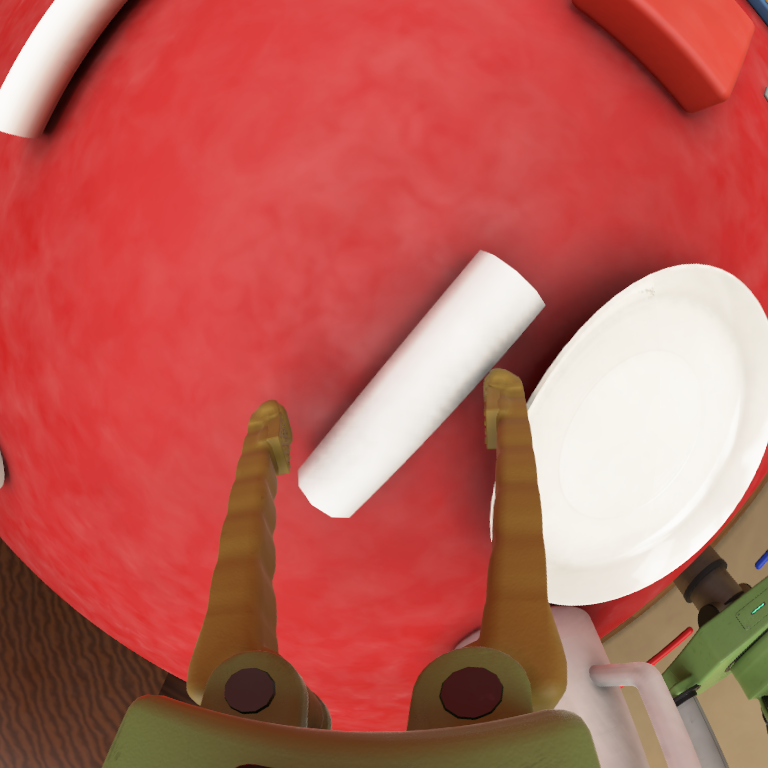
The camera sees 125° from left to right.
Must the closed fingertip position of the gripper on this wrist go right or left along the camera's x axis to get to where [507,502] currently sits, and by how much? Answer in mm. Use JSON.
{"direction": "right", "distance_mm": 30}

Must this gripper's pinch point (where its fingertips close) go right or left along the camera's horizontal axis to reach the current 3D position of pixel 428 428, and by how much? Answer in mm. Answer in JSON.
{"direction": "right", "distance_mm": 22}

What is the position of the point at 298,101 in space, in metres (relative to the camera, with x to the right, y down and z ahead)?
(-0.049, -0.163, 0.153)

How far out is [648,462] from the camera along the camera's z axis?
215 mm

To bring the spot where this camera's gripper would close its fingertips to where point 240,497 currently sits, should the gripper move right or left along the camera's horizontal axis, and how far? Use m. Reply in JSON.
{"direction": "left", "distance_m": 0.045}

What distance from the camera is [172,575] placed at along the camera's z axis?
0.927ft

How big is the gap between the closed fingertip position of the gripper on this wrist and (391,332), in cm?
4.7

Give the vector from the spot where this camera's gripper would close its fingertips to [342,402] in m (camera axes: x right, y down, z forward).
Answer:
(-0.026, 0.000, 0.039)

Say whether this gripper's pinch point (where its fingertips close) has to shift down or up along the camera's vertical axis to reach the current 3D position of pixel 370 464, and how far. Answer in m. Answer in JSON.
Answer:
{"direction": "down", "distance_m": 0.030}

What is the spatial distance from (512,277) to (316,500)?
0.499 ft

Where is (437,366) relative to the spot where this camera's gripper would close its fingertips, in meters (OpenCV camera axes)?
(0.024, -0.019, -0.014)

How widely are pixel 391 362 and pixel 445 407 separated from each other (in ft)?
0.115

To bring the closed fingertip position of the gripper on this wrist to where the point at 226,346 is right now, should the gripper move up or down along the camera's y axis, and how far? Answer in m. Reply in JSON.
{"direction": "up", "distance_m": 0.035}

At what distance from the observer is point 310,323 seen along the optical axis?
197 millimetres

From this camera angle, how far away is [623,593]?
0.210 m

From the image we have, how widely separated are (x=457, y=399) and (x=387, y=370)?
0.123ft

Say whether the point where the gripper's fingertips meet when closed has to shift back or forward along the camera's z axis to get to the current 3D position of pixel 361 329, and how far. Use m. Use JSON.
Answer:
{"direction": "forward", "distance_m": 0.024}

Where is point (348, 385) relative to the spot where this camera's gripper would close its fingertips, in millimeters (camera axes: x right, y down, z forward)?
(-22, -11, 35)

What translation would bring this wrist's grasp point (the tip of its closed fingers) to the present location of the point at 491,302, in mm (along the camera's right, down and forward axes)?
(47, -48, -25)

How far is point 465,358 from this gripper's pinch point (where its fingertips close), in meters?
0.046
